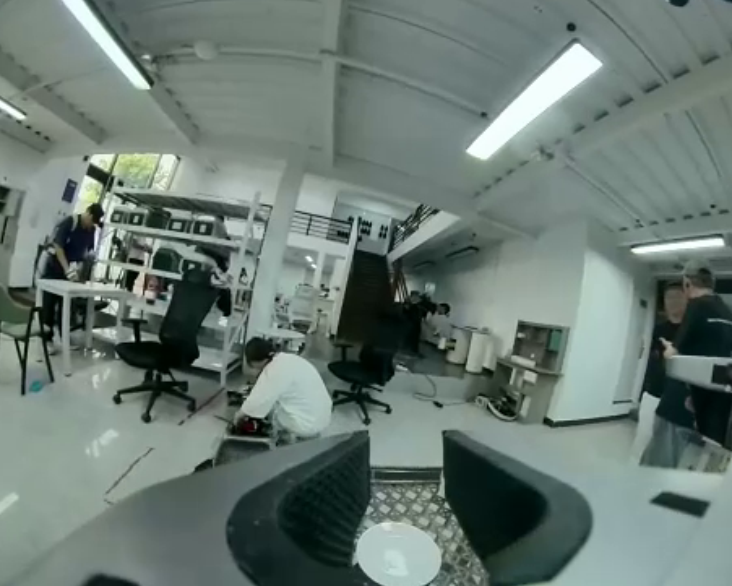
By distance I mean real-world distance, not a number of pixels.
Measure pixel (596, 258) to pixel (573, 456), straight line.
Roughly 2.531 metres.

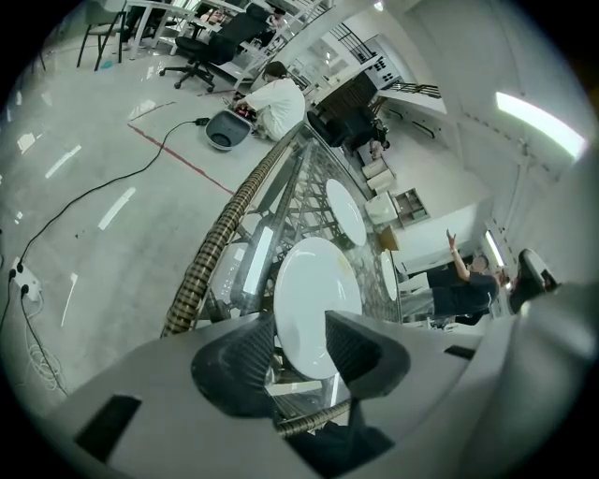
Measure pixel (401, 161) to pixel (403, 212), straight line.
Roughly 2.055 metres.

